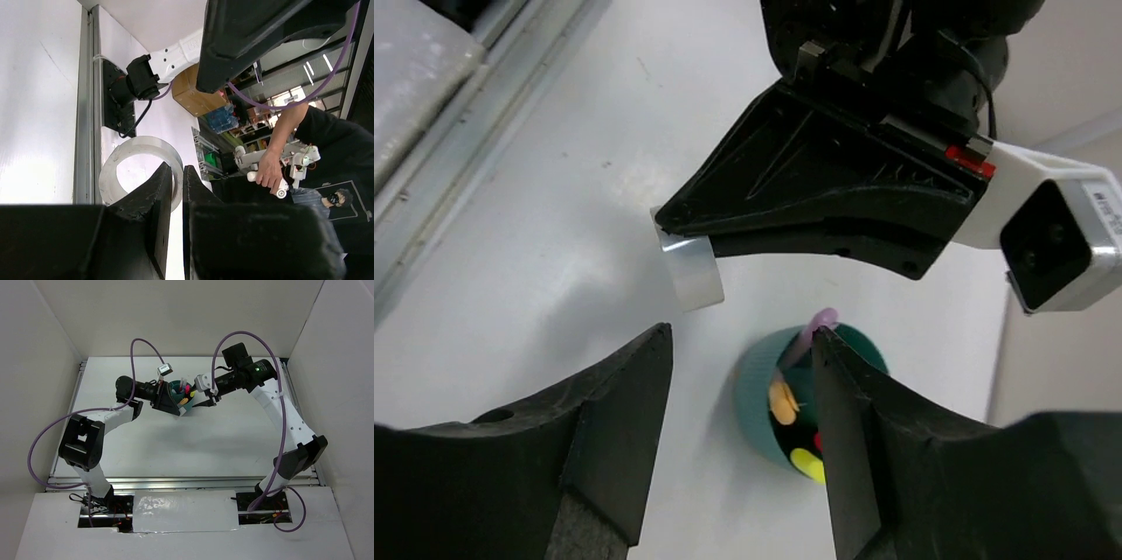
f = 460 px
Say which is more distant from the camera: point (x=845, y=366) or point (x=787, y=286). Reply in plain English. -> Probably point (x=787, y=286).
What is the depth value of point (x=912, y=380) (millimetres)? Reply in plain English. -> Close to 608 millimeters.
Tell me the distance from the viewpoint to point (x=1079, y=61). Use millimetres. Reply in plain English. -> 652 millimeters or so.
So how much further back is point (x=488, y=34) than point (x=834, y=379), then (millimetres)? Reply in plain English. -> Roughly 330 millimeters farther from the camera.
